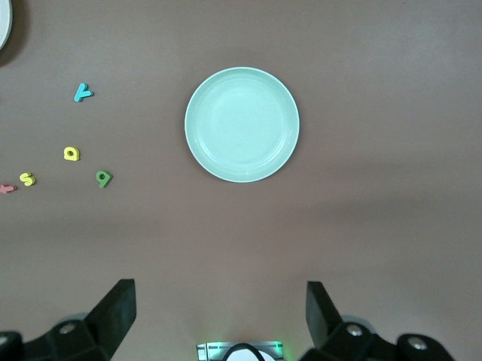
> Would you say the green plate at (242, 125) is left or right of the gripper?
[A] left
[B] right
B
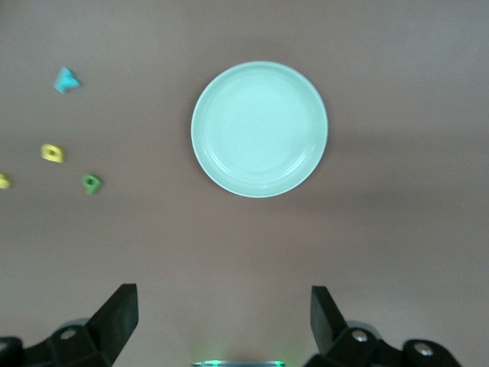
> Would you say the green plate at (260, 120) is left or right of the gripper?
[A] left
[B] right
B
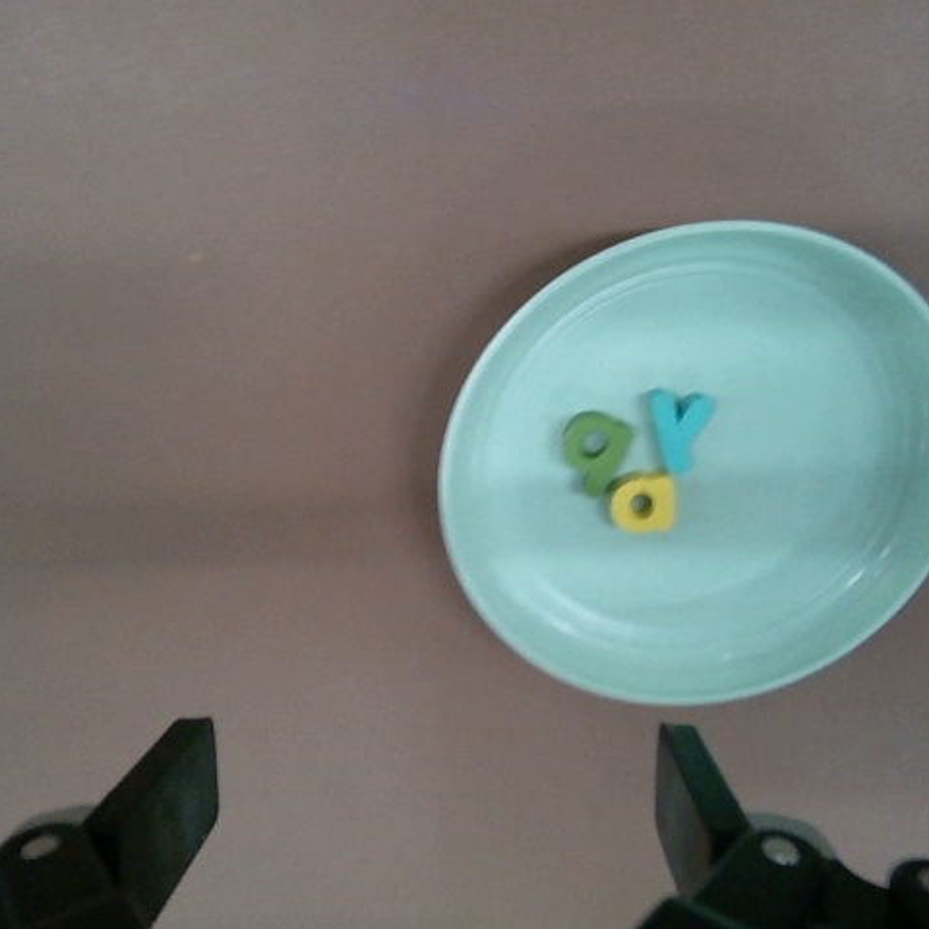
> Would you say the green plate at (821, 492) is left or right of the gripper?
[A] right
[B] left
A
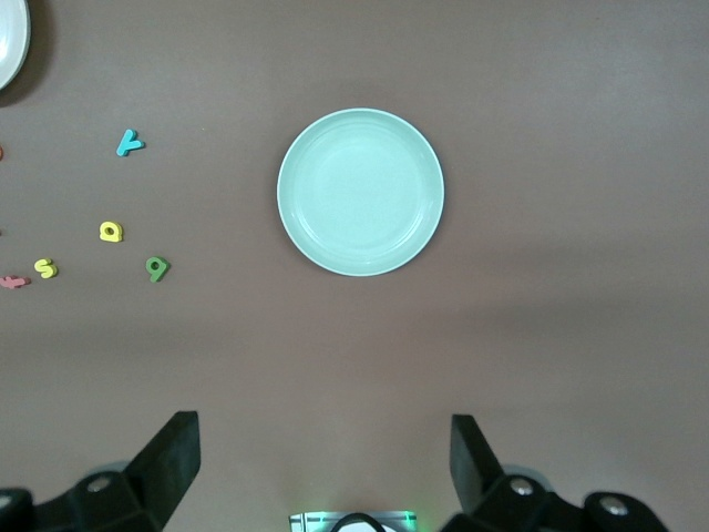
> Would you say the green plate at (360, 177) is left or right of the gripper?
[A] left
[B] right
B
